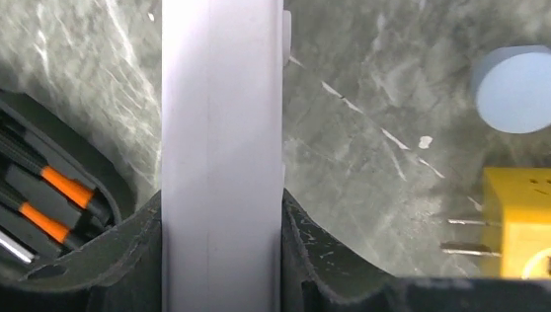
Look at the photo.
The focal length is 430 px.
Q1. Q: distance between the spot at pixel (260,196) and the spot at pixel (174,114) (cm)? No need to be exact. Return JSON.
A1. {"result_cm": 3}

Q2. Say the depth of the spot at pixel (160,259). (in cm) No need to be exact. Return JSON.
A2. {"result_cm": 10}

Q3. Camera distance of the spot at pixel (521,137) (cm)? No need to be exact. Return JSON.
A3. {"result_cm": 22}

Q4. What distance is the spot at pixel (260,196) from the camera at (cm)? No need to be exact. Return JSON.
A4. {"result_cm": 10}

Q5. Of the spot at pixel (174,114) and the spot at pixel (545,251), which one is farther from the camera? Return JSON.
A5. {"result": "spot at pixel (545,251)"}

